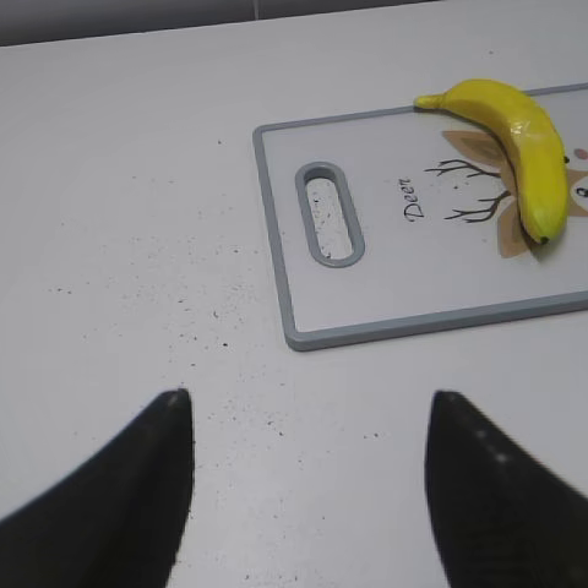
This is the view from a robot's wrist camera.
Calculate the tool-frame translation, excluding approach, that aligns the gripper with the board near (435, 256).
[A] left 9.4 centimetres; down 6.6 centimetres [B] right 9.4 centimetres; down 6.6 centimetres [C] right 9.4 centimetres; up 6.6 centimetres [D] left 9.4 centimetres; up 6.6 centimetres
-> B
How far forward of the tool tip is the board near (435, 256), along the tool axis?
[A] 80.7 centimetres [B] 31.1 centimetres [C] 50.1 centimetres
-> B
